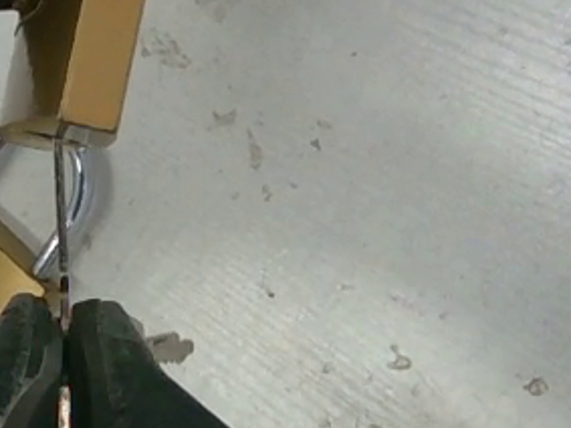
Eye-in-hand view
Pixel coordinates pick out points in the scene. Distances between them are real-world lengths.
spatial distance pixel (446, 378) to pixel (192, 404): 189 millimetres
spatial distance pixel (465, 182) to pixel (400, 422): 74 millimetres
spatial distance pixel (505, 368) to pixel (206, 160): 112 millimetres
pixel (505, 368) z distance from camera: 268 millimetres
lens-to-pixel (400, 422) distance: 277 millimetres
